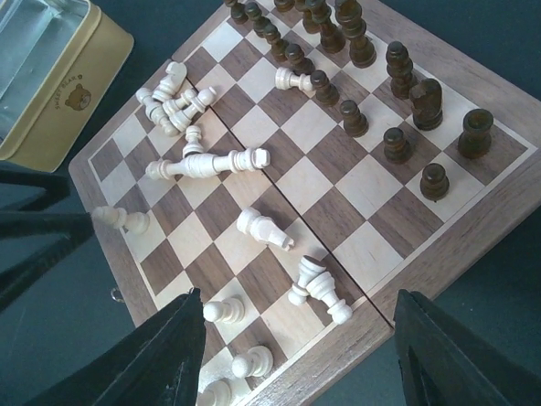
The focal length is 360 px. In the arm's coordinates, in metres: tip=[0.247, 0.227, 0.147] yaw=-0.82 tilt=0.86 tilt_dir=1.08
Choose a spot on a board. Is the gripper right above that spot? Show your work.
Board: pixel (387, 240)
Spot straight below the gripper: (372, 314)
Gap right in the picture ≈ 0.011 m
Gap up in the picture ≈ 0.040 m
Picture right, in the arm's axes = (cos(yaw), sin(yaw)) = (cos(-0.82), sin(-0.82)) = (0.682, -0.731)
Picture up, in the arm's axes = (-sin(yaw), cos(yaw)) = (0.731, 0.682)
Move = gap right * picture right + gap up * picture up = 0.011 * (0.682, -0.731) + 0.040 * (0.731, 0.682) = (0.037, 0.019) m
New position = tip + move = (0.247, 0.227) + (0.037, 0.019) = (0.284, 0.246) m
Distance to move = sqrt(0.037^2 + 0.019^2) = 0.042 m
Lined up (within 0.02 m)? 0.042 >= 0.02, so no
